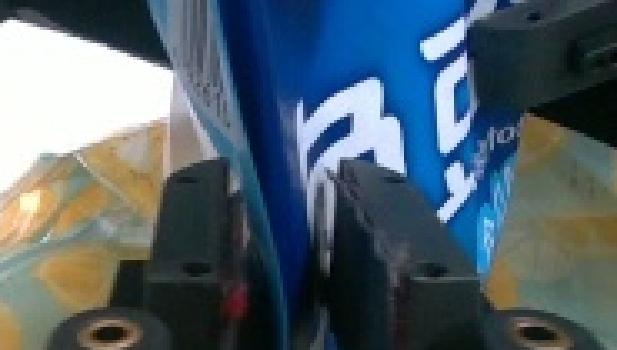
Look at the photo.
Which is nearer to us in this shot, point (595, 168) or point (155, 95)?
Point (595, 168) is the nearer one.
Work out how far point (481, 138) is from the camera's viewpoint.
Around 6.5 inches.
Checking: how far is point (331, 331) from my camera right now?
Point (331, 331) sits about 3.9 inches away.
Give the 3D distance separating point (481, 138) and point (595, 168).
Around 3.2 inches.
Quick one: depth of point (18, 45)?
Around 15.8 inches.
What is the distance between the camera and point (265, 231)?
Point (265, 231) sits about 3.7 inches away.
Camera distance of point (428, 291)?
Estimated at 3.0 inches.
